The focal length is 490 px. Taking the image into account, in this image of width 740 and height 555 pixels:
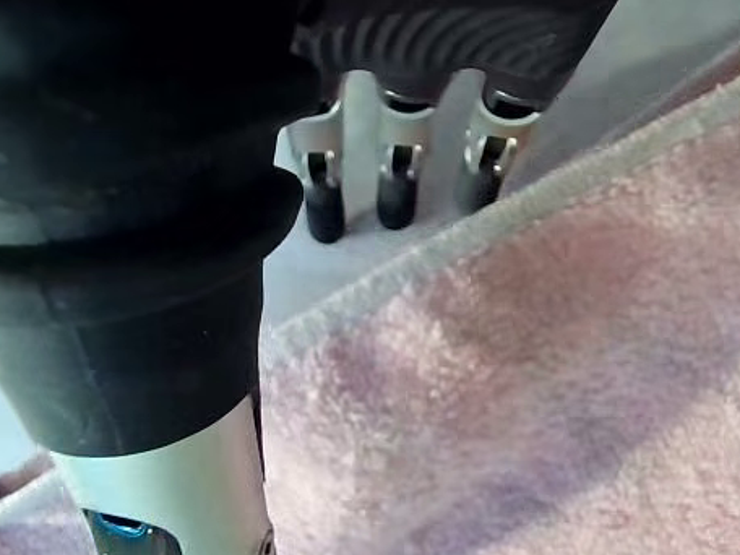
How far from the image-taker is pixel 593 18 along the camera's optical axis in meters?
0.084

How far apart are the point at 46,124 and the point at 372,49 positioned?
0.047 m

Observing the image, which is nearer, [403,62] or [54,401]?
[54,401]

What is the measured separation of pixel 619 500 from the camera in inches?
4.92

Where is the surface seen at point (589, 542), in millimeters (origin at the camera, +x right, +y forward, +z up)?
(58, 125, -70)

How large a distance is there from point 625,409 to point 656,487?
0.071 feet

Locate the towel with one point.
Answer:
(612,344)

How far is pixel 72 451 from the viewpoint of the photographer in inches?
2.52

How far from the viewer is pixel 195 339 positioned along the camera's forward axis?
0.200 feet

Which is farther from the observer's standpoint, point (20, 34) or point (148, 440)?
point (148, 440)

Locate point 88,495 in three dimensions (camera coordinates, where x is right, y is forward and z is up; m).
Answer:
(-0.038, 0.067, -0.030)

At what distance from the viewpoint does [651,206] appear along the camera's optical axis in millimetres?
125

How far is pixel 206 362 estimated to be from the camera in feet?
0.207

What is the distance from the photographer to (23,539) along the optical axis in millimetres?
143

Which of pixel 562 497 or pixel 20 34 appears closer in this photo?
pixel 20 34

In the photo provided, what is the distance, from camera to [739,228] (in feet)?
0.404

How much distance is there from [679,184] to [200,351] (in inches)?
4.86

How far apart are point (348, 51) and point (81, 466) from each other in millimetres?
67
